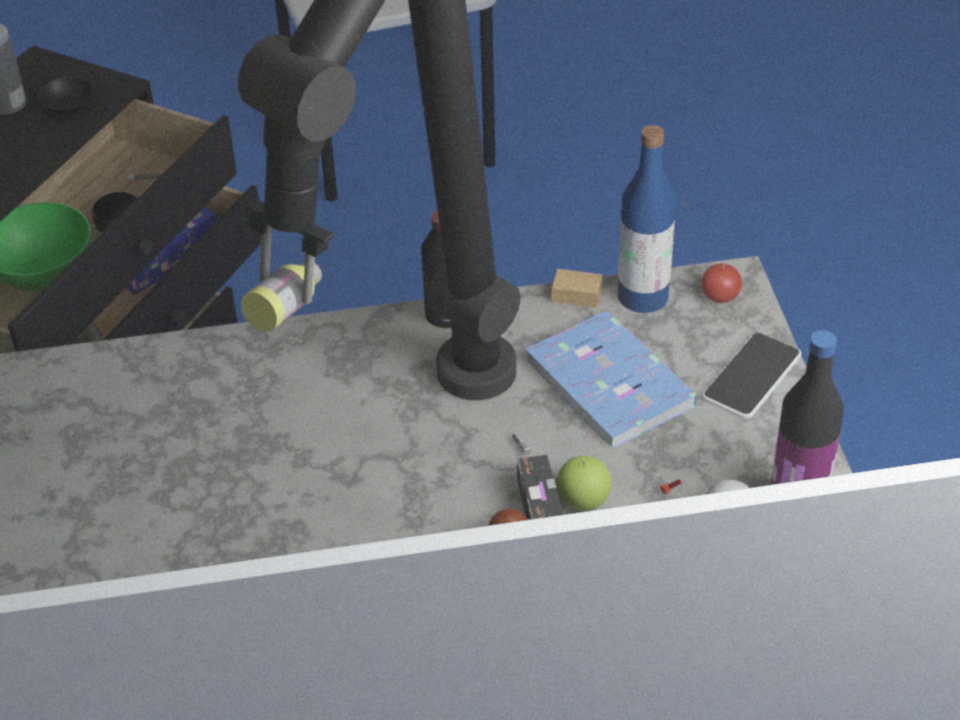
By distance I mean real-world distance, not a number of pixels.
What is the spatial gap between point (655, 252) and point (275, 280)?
2.203ft

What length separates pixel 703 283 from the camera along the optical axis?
2.52 m

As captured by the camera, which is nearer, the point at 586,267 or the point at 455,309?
the point at 455,309

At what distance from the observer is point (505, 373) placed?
2.40m

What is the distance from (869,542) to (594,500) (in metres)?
0.54

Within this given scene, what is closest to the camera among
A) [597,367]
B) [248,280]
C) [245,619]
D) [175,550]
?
[245,619]

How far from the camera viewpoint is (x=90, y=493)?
2.30 metres

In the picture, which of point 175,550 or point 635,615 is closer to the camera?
point 635,615

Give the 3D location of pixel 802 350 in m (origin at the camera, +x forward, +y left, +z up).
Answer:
(3.548, -0.664, 0.020)

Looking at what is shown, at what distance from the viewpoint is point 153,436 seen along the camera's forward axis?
2.38 meters

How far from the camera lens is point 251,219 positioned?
1.98 metres

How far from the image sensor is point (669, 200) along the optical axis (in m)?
2.41

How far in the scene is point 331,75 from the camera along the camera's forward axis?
71.61 inches

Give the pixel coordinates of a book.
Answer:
(610, 379)

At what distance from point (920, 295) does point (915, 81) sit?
78.7 centimetres

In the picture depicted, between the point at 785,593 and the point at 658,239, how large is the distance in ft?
2.56

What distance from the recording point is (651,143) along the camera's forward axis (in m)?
2.35

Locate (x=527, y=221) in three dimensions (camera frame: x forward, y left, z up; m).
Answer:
(3.865, -0.106, 0.310)
